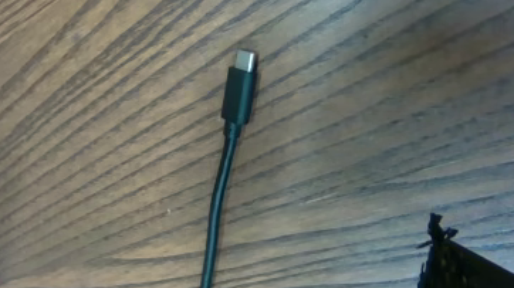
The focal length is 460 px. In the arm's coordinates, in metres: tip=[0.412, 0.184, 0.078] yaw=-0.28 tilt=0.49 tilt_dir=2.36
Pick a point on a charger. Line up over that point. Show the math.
Charger: at (217, 195)
Going straight down, the gripper lands at: (304, 146)
Gap right in the image: about -0.032 m
Gap up in the image: about -0.023 m
Image right, in the arm's axes = (cos(yaw), sin(yaw)) = (cos(-0.28), sin(-0.28)) = (0.961, -0.276)
Image up, in the arm's axes = (-sin(yaw), cos(yaw)) = (0.276, 0.961)
Move = gap right * image right + gap up * image up = -0.032 * (0.961, -0.276) + (-0.023) * (0.276, 0.961) = (-0.037, -0.013) m
Goal = tip + move = (0.412, 0.184) + (-0.037, -0.013) = (0.375, 0.171) m
Distance to move = sqrt((-0.037)^2 + (-0.013)^2) = 0.039 m
Already lined up (within 0.02 m)? 0.039 >= 0.02, so no
